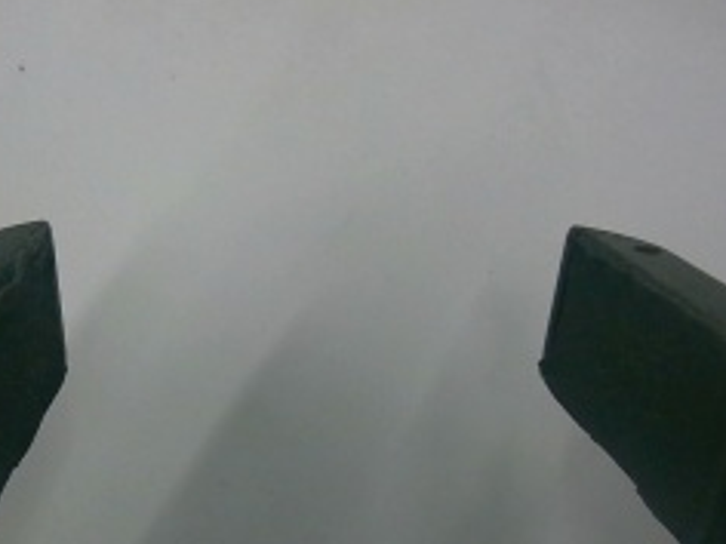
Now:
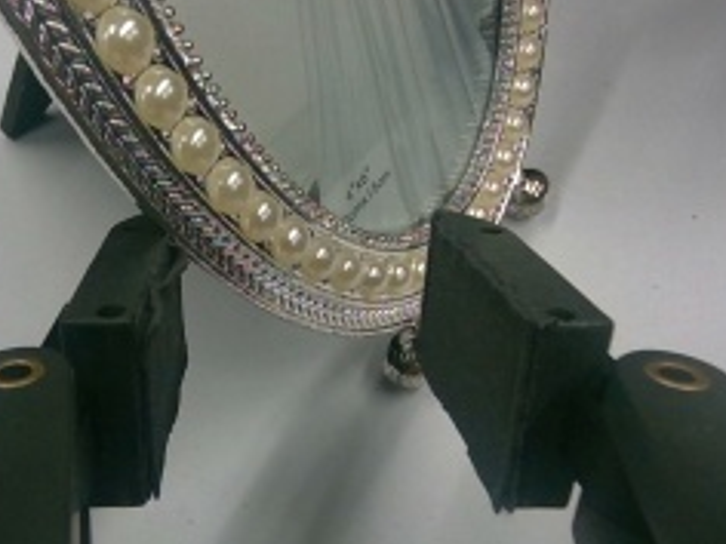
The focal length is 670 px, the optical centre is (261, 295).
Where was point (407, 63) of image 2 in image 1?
out of view
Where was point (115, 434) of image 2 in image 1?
on the gripper
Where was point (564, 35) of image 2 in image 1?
out of view
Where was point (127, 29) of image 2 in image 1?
out of view
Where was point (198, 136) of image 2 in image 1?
out of view
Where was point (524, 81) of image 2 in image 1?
out of view
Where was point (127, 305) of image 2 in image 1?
on the gripper
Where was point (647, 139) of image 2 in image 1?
out of view
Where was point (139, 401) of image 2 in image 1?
on the gripper
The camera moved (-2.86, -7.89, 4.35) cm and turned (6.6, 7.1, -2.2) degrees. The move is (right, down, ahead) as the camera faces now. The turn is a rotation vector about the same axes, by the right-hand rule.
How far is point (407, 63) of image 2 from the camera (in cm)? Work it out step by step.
In image 1: out of view, so can't triangulate
Depth by eye ≈ 11.5 cm
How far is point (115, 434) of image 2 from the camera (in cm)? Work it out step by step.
In image 1: it moves with the camera, so can't triangulate
Depth by eye ≈ 8.0 cm
